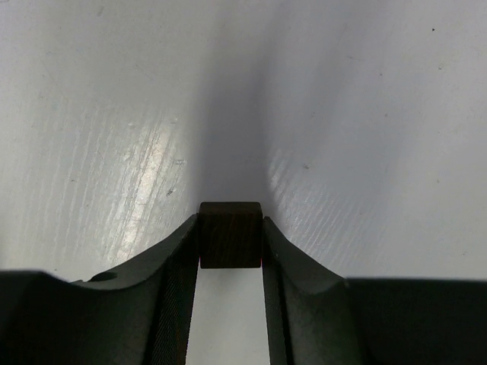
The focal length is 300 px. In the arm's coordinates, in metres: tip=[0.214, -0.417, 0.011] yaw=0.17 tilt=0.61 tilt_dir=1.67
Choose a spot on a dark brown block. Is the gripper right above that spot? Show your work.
Dark brown block: at (229, 226)
Going straight down, the gripper lands at: (230, 219)
Error right in the image ≈ -0.001 m
Error up in the image ≈ 0.000 m
Image right, in the arm's axes = (cos(yaw), sin(yaw)) = (cos(0.17), sin(0.17)) = (0.986, 0.169)
Image up, in the arm's axes = (-sin(yaw), cos(yaw)) = (-0.169, 0.986)
Move = error right × image right + error up × image up = -0.001 × (0.986, 0.169) + 0.000 × (-0.169, 0.986) = (-0.001, 0.000) m
New position = tip + move = (0.214, -0.417) + (-0.001, 0.000) = (0.213, -0.417) m
Length of the move = √((-0.001)² + 0.000²) = 0.001 m
Lined up (within 0.02 m)? 0.001 < 0.02, so yes
